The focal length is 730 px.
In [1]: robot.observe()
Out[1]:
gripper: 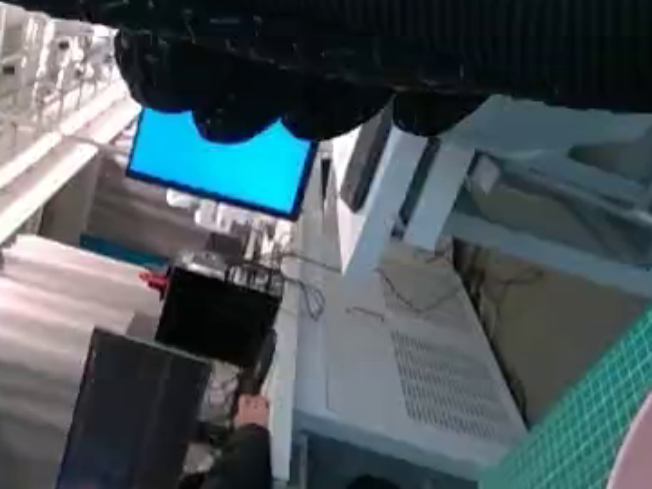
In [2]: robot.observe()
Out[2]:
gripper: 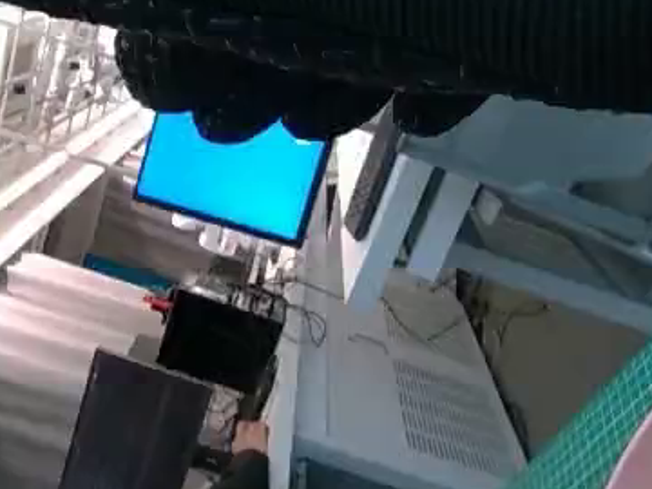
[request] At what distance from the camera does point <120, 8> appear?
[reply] 7.5 centimeters
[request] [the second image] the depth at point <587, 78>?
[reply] 6.7 centimeters
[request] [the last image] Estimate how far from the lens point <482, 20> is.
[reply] 6.6 centimeters
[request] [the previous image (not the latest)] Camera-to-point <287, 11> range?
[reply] 6.6 centimeters
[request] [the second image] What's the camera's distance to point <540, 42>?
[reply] 6.6 centimeters
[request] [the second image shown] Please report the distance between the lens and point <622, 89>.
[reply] 6.7 centimeters
